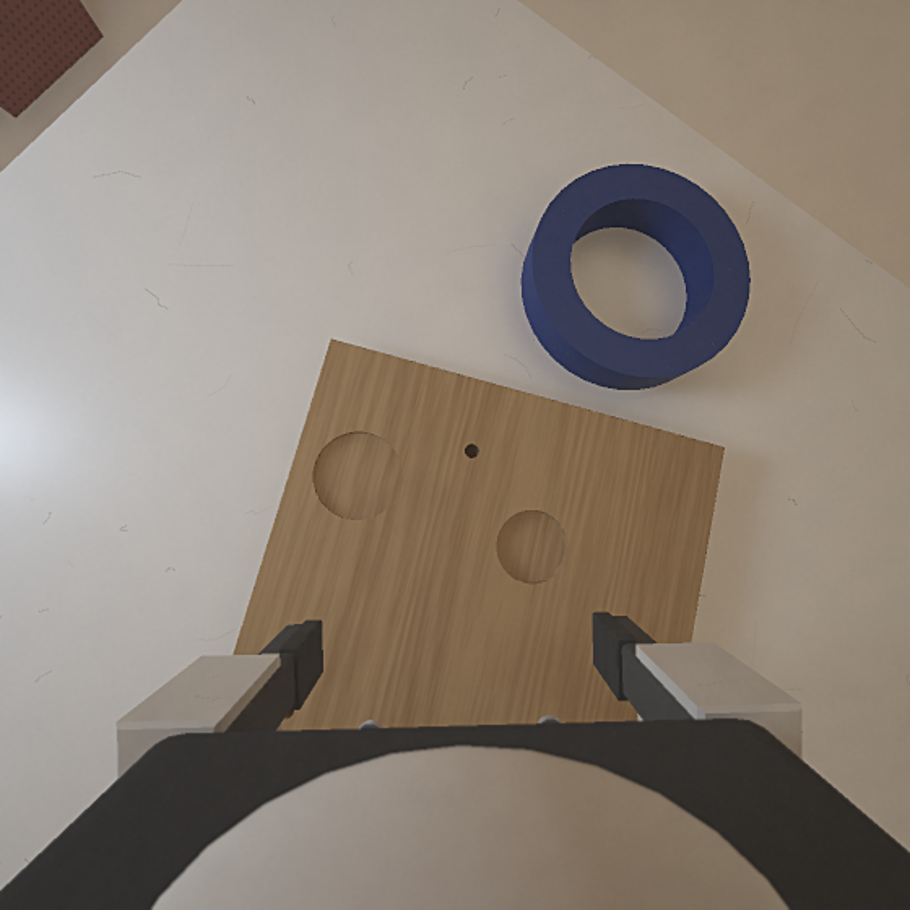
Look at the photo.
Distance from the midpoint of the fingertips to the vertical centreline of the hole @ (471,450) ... 7.4 cm
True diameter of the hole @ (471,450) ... 0.7 cm
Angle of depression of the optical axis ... 82 degrees
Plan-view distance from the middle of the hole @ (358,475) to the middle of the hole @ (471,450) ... 5.5 cm
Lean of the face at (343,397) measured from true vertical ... 90 degrees
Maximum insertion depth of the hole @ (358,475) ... 0.3 cm
